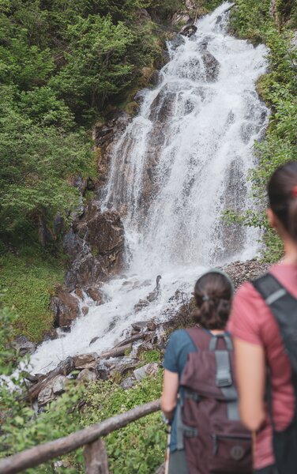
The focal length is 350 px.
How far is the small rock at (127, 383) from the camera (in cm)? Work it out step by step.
Opposite edges: (121, 387), (135, 378)
Real size ~ 33.2 cm
Size in the image = sqrt((135 - 121)**2 + (387 - 378)**2) = 17 px
Depth = focal length * real size / size in the image = 350 * 33.2 / 17 = 683.5 cm
